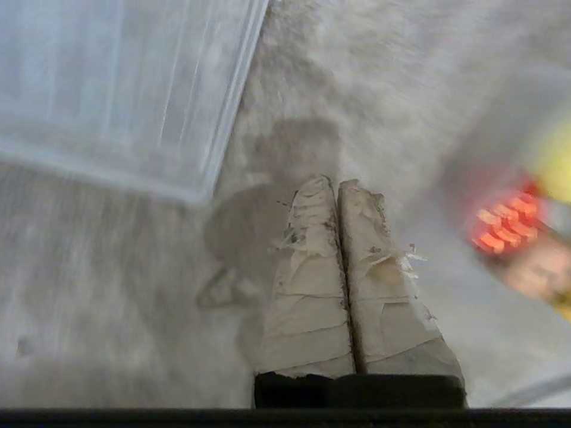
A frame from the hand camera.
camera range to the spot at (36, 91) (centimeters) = 24
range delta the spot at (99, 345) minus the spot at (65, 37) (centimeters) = 13
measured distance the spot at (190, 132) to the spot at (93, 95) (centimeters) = 6
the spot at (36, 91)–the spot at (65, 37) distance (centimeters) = 4
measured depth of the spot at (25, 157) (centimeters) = 26
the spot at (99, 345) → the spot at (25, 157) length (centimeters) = 19
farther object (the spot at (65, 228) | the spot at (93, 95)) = spot at (65, 228)
